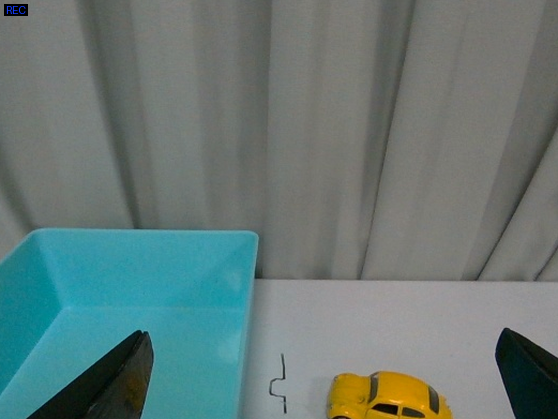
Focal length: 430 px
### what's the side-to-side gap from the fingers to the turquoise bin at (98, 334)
left: 8.0 in

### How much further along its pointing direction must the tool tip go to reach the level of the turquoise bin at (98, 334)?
~10.7 in

